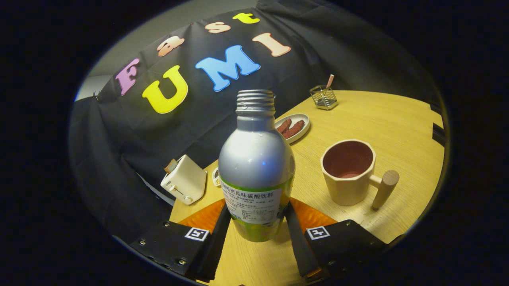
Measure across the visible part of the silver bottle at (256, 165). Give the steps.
True size ≈ 5.8 cm
Endpoints: (218, 158), (294, 172)
Apparent size = √((294 − 218)² + (172 − 158)²) = 77 px
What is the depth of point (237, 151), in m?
0.086
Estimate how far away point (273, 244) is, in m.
0.175
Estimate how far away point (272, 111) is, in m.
0.087
